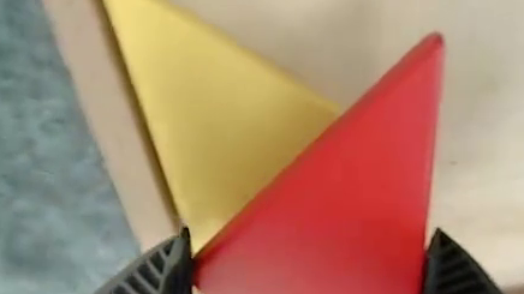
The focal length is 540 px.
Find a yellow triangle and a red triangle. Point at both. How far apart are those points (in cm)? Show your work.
Yellow triangle: at (230, 119), depth ≈ 11.6 cm
Red triangle: at (317, 264), depth ≈ 11.1 cm
Offset across the image ≈ 3.5 cm
Depth offset = 11.6 - 11.1 = 0.5 cm
Straight-line distance = sqrt(offset across the image^2 + depth offset^2) = sqrt(3.5^2 + 0.5^2) = 3.5 cm
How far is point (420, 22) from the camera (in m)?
0.11
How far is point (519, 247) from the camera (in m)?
0.14
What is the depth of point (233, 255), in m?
0.11
